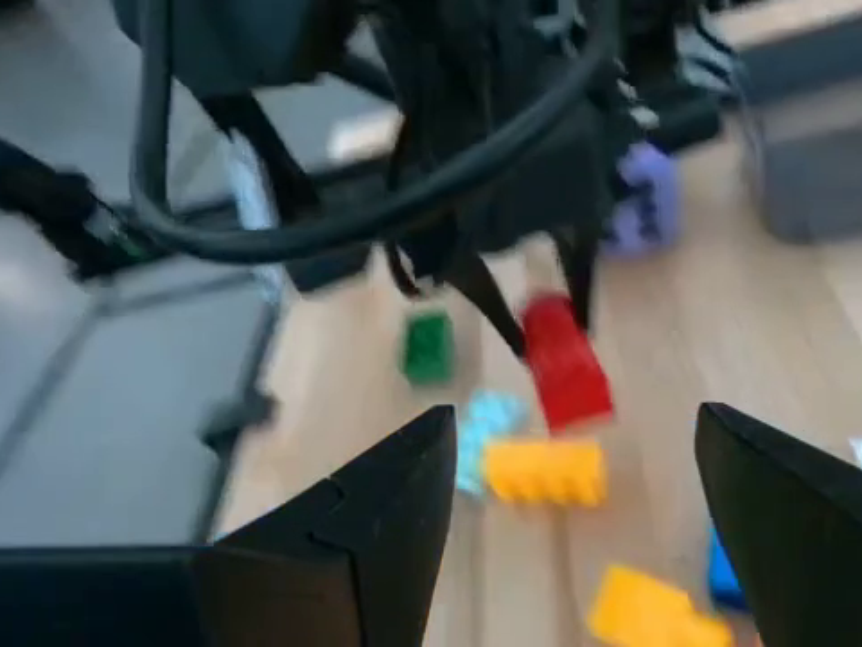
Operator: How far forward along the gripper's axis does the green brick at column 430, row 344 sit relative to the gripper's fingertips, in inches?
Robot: 10.9 in
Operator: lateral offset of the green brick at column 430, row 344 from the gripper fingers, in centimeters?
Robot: 7.2 cm left
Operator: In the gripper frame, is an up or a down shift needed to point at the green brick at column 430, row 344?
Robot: down
